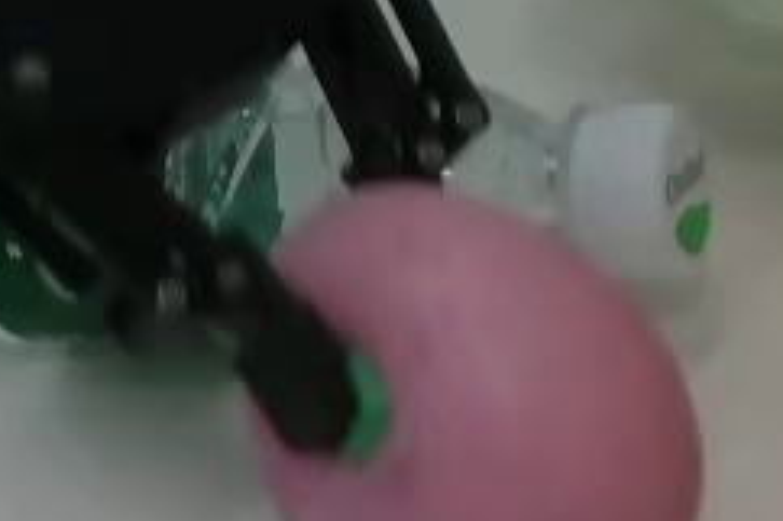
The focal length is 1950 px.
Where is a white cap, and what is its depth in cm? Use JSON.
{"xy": [639, 208], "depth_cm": 35.2}
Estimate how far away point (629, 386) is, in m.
0.27
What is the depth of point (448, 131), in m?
0.33
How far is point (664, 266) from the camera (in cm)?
35.6
